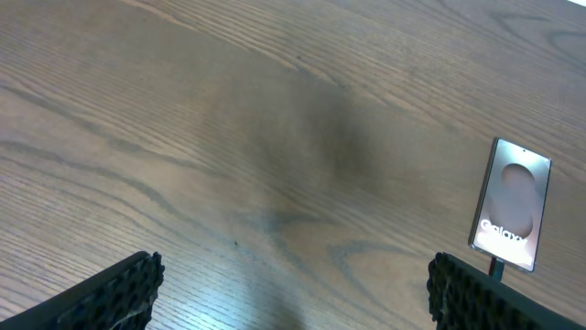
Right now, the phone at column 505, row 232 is 387 millimeters from the gripper tips.
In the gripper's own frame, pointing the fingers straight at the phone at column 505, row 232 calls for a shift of 266 millimeters right and 167 millimeters down.
